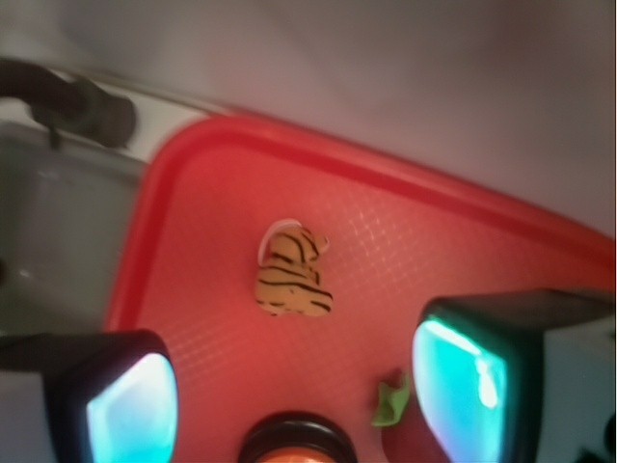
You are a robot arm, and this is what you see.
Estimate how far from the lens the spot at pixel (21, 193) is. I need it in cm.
25.4cm
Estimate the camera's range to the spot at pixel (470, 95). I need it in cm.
19.8cm
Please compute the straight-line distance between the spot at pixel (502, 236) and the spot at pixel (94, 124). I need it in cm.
29.1cm
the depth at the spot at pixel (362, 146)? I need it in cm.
20.6cm
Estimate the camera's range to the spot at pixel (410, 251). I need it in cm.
21.3cm
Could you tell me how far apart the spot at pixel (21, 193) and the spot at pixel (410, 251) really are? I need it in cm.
31.7cm
